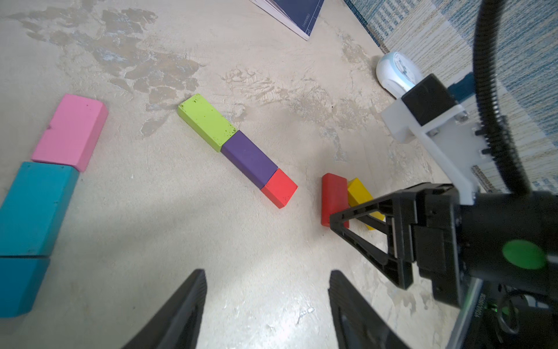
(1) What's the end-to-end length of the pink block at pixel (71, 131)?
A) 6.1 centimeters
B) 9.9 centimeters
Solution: A
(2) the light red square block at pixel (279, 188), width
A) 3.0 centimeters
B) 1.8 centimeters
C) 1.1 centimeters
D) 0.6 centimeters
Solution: A
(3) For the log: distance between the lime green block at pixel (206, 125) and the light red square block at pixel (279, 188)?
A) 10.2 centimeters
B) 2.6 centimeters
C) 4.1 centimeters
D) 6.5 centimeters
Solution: A
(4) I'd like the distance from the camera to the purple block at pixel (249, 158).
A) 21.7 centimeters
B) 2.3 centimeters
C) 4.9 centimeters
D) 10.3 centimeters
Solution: A
